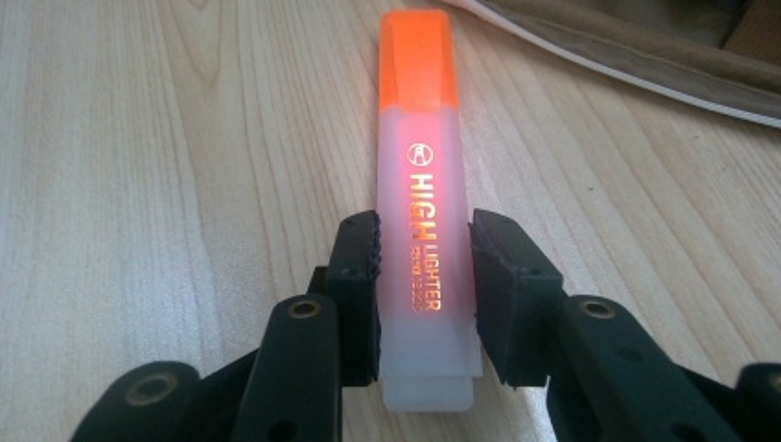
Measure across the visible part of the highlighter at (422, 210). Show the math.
True size ≈ 2.0 cm
Edge pixels: (378, 212), (466, 210)
Apparent size = √((466 - 378)² + (212 - 210)²) = 88 px
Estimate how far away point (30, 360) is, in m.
0.111
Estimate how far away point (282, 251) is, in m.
0.119
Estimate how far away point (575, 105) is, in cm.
13.2
